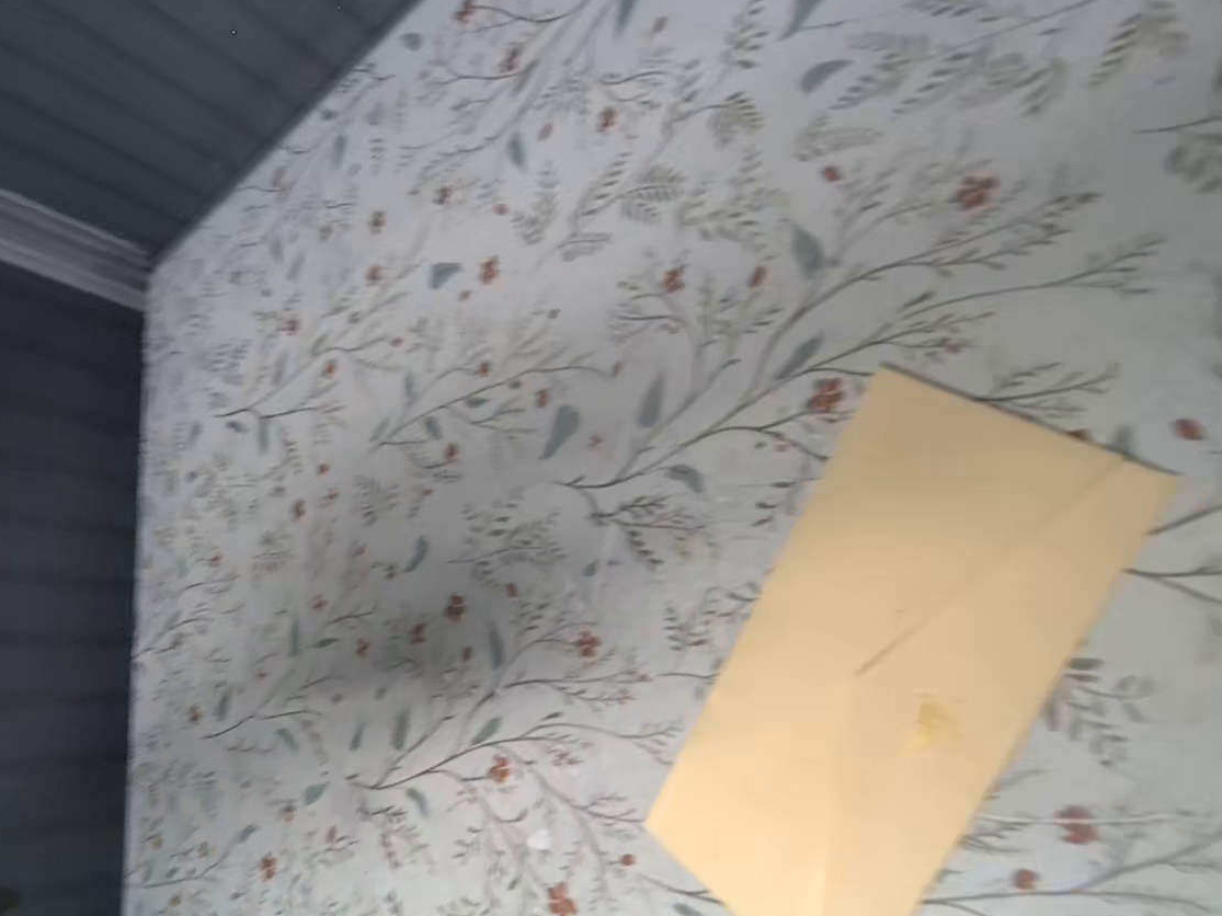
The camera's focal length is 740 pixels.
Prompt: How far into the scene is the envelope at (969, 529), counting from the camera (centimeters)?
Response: The envelope at (969, 529) lies at roughly 27.8 centimeters from the camera.

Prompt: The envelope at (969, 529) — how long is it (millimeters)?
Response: The object referred to as the envelope at (969, 529) is roughly 219 millimeters long.

